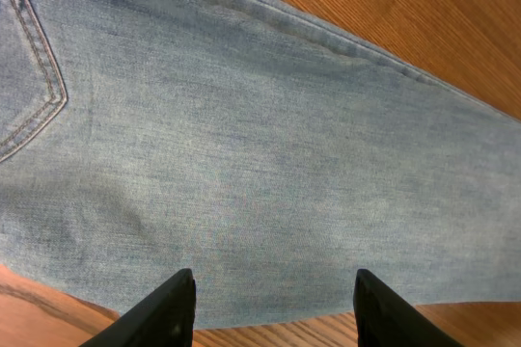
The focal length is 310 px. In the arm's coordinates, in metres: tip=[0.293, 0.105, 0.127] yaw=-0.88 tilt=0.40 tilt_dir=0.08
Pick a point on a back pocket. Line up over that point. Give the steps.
Back pocket: pixel (16, 87)
Where the gripper would land: (230, 195)
Offset right in the picture ≈ -0.130 m
Offset up in the picture ≈ 0.072 m
Picture right, in the arm's axes = (cos(yaw), sin(yaw)) = (cos(-0.88), sin(-0.88)) = (0.637, -0.771)
Picture up, in the arm's axes = (-sin(yaw), cos(yaw)) = (0.771, 0.637)
Move = offset right × picture right + offset up × picture up = -0.130 × (0.637, -0.771) + 0.072 × (0.771, 0.637) = (-0.027, 0.146) m
New position = tip + move = (0.293, 0.105) + (-0.027, 0.146) = (0.266, 0.251) m
Distance to move = √((-0.027)² + 0.146²) = 0.148 m
Lined up to begin with (within 0.02 m)? 0.148 ≥ 0.02, so no
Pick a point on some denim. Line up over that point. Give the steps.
Denim: pixel (206, 138)
Where the gripper would land: (230, 195)
Offset right in the picture ≈ -0.016 m
Offset up in the picture ≈ 0.042 m
Picture right, in the arm's axes = (cos(yaw), sin(yaw)) = (cos(-0.88), sin(-0.88)) = (0.637, -0.771)
Picture up, in the arm's axes = (-sin(yaw), cos(yaw)) = (0.771, 0.637)
Move = offset right × picture right + offset up × picture up = -0.016 × (0.637, -0.771) + 0.042 × (0.771, 0.637) = (0.022, 0.039) m
New position = tip + move = (0.293, 0.105) + (0.022, 0.039) = (0.315, 0.144) m
Distance to move = √(0.022² + 0.039²) = 0.045 m
Lined up to begin with (within 0.02 m)? 0.045 ≥ 0.02, so no
